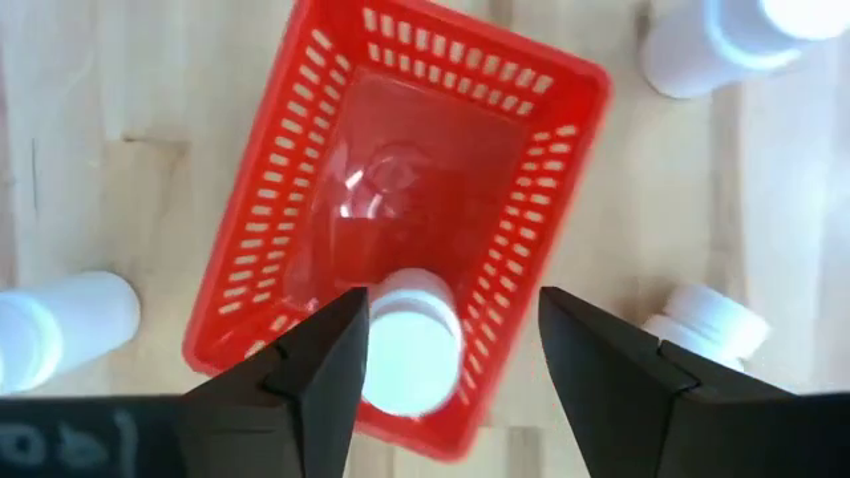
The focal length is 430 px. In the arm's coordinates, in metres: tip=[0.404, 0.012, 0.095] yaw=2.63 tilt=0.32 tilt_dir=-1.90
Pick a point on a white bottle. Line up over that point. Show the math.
White bottle: at (69, 319)
Going straight down, the gripper lands at: (458, 263)
Gap right in the image: about -0.159 m
Gap up in the image: about -0.019 m
Image right, in the arm's axes = (cos(yaw), sin(yaw)) = (cos(2.63), sin(2.63)) = (-0.872, 0.490)
Image up, in the arm's axes = (-sin(yaw), cos(yaw)) = (-0.490, -0.872)
Move = gap right * image right + gap up * image up = -0.159 * (-0.872, 0.490) + (-0.019) * (-0.490, -0.872) = (0.148, -0.061) m
Target = tip + move = (0.404, 0.012) + (0.148, -0.061) = (0.552, -0.049) m
Length of the move = sqrt(0.148^2 + (-0.061)^2) = 0.160 m
Lined up before moving (within 0.02 m)? 0.160 >= 0.02, so no
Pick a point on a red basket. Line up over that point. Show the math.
Red basket: at (412, 86)
Going straight down, the gripper lands at: (458, 263)
Gap right in the image: about -0.022 m
Gap up in the image: about 0.083 m
Image right, in the arm's axes = (cos(yaw), sin(yaw)) = (cos(2.63), sin(2.63)) = (-0.872, 0.490)
Image up, in the arm's axes = (-sin(yaw), cos(yaw)) = (-0.490, -0.872)
Move = gap right * image right + gap up * image up = -0.022 * (-0.872, 0.490) + 0.083 * (-0.490, -0.872) = (-0.021, -0.083) m
Target = tip + move = (0.404, 0.012) + (-0.021, -0.083) = (0.383, -0.071) m
Length of the move = sqrt((-0.021)^2 + (-0.083)^2) = 0.086 m
Lined up before moving (within 0.02 m)? 0.086 >= 0.02, so no
